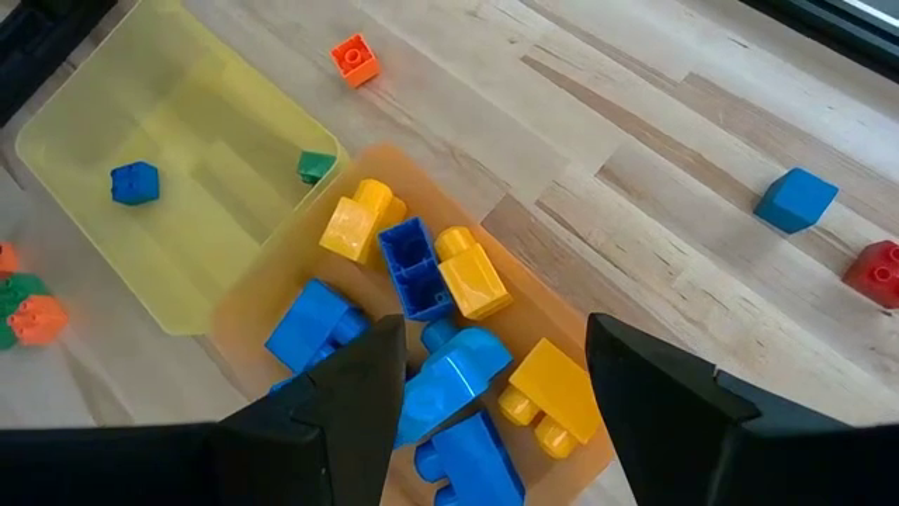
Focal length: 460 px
Please indicate whether the red block at pixel (877, 270) is to the right or left of the gripper jaws in the image.
A: right
B: left
-> A
Should the blue block at pixel (795, 200) be slid right or left to be centred horizontally, assuming the camera doesn't move?
A: right
B: left
-> B
